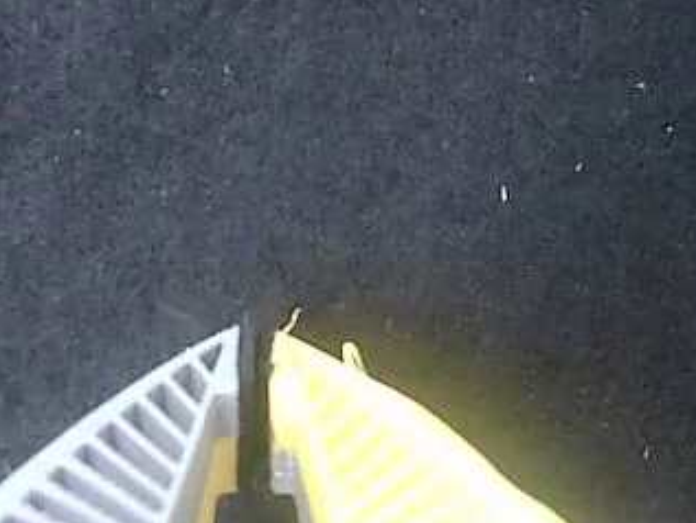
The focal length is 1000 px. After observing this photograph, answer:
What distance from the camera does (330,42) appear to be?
5.30 inches

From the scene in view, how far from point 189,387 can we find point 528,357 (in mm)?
47

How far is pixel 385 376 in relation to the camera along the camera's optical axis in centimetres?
13.4

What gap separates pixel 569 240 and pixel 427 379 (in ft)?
0.089

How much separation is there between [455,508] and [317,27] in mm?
70

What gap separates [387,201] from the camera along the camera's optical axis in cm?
13.4

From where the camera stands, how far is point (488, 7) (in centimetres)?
13.6

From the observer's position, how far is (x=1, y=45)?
0.131 meters

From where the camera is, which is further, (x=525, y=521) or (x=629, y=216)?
(x=629, y=216)

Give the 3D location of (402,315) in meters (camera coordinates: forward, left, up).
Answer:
(0.134, -0.007, -0.007)

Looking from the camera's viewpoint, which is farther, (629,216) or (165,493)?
(629,216)

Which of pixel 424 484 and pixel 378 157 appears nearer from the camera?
pixel 424 484

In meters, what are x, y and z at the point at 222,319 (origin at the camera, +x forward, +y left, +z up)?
(0.132, 0.017, -0.008)

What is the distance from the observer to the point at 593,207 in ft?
0.450

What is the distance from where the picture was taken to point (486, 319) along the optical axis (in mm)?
135

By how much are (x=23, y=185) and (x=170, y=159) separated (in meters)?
0.019

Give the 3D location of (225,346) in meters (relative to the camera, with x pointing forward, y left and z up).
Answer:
(0.121, 0.015, -0.010)

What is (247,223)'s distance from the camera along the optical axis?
0.435ft

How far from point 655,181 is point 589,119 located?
1.2 cm

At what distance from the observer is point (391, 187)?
13.4 cm
